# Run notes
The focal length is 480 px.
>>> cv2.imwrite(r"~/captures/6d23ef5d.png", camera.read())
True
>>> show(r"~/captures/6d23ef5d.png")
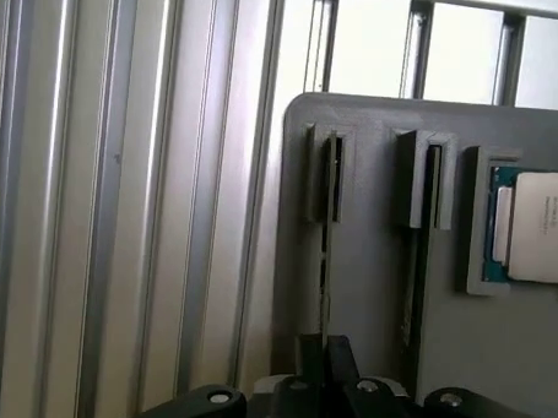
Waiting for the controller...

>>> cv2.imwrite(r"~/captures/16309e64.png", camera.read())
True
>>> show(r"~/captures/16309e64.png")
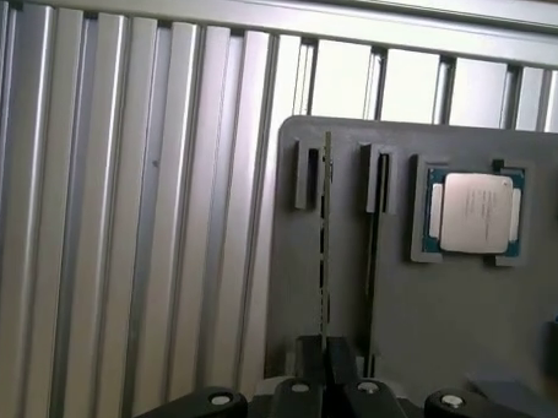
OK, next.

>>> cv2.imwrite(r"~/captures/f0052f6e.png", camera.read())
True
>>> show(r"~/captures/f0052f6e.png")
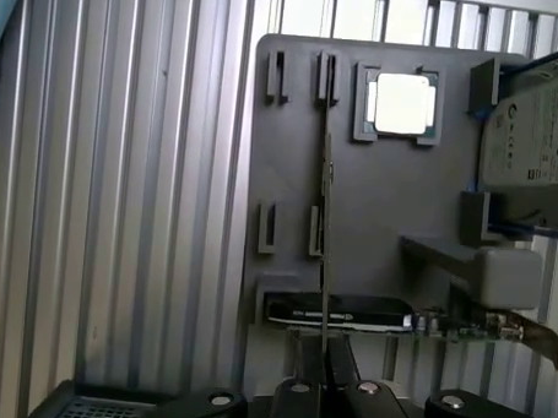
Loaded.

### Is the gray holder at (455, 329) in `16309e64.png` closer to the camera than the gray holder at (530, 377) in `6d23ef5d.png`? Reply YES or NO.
NO

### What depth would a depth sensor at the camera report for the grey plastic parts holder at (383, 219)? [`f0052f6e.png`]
around 0.362 meters

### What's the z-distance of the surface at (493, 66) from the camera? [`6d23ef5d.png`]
around 0.200 meters

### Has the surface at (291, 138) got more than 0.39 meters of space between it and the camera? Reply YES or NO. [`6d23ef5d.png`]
NO

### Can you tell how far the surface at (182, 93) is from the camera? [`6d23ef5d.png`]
around 0.196 meters

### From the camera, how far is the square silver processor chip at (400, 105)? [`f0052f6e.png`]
around 0.346 meters

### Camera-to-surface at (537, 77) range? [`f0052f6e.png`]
around 0.293 meters

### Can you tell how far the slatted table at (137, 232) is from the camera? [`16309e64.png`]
around 0.269 meters

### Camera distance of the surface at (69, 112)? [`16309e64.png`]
around 0.266 meters

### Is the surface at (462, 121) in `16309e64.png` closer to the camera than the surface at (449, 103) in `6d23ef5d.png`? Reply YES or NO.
NO

